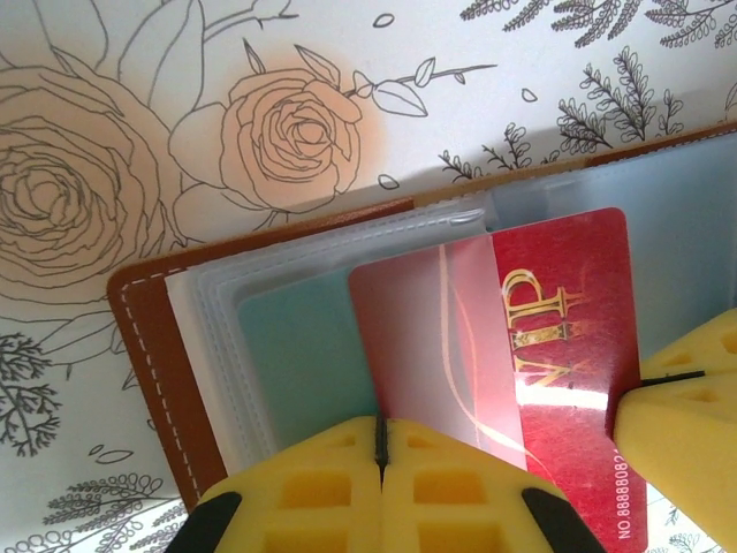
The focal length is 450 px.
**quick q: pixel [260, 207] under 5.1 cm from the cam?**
No

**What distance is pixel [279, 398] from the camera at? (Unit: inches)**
3.4 in

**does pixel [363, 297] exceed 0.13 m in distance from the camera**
No

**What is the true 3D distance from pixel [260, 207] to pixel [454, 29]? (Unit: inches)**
2.1 in

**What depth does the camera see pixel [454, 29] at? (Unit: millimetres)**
89 mm

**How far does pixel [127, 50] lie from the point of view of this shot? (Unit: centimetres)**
7.2 cm

